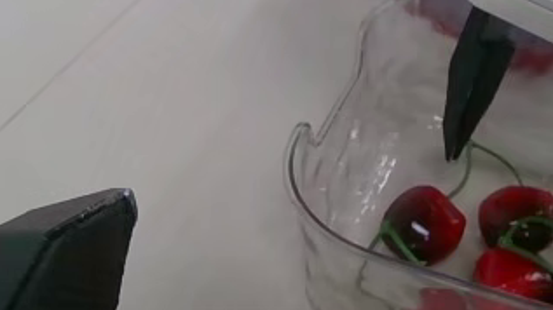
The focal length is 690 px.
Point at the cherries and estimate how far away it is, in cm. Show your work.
Pixel: (426, 222)
Edges: (392, 204), (454, 250)
Apparent size = sqrt((454 - 392)**2 + (250 - 204)**2) = 77 px
Actual size ~ 2.9 cm
Distance from the camera = focal length * actual size / apparent size = 690 * 2.9 / 77 = 26.0 cm
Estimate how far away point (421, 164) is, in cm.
30.7
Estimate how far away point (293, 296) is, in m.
0.258
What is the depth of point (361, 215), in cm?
28.6
